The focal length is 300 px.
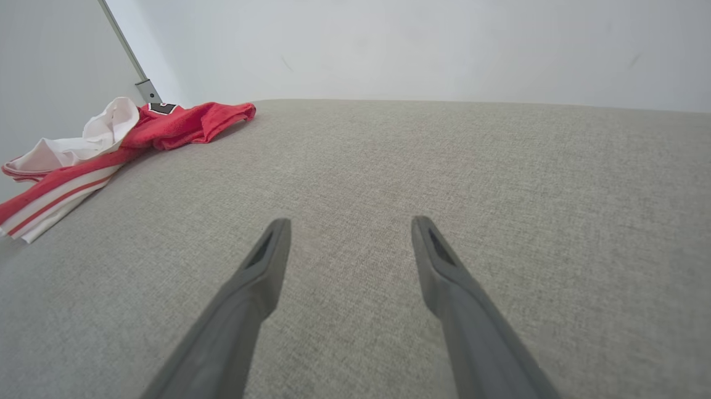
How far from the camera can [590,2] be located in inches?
13.19

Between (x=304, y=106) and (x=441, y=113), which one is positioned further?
(x=304, y=106)

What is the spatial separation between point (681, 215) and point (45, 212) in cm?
44.5

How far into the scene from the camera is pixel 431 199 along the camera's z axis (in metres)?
0.160

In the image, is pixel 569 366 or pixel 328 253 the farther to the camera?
pixel 328 253

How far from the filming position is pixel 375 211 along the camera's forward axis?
163 mm

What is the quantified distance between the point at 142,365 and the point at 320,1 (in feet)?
1.929

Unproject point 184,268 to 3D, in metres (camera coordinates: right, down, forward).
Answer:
(-0.095, 0.039, 0.168)

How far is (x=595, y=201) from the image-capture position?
133mm

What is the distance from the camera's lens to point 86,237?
0.235 metres

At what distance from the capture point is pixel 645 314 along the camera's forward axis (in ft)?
0.289

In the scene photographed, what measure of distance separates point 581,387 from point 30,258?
1.206 ft

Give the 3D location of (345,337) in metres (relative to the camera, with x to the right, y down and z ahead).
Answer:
(-0.004, 0.051, 0.109)

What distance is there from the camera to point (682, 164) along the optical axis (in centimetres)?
14.0

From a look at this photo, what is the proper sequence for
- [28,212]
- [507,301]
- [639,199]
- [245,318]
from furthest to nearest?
[28,212]
[639,199]
[507,301]
[245,318]

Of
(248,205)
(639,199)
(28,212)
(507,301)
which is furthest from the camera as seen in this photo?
(28,212)

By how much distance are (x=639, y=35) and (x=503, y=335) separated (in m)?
0.436

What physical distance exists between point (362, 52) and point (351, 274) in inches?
19.81

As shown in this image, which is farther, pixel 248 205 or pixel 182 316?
pixel 248 205

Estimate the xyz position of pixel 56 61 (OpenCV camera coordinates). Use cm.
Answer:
(-76.0, -35.3, 77.0)

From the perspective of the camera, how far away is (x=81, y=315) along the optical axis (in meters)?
0.164

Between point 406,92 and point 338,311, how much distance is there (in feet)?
1.568

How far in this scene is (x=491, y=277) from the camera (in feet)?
0.373
